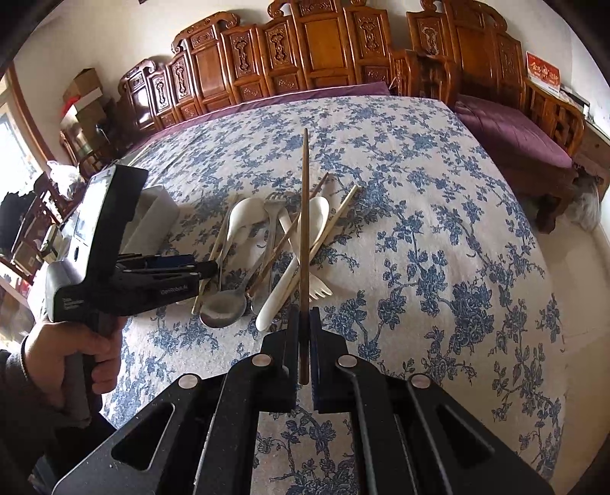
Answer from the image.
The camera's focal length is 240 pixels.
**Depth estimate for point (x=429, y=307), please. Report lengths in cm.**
About 18.2 cm.

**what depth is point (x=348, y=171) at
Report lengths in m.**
About 0.313 m.

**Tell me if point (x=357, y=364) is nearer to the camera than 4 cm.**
Nope.

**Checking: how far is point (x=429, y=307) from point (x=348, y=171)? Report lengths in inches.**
About 8.5 in.

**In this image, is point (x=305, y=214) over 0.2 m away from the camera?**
Nope.

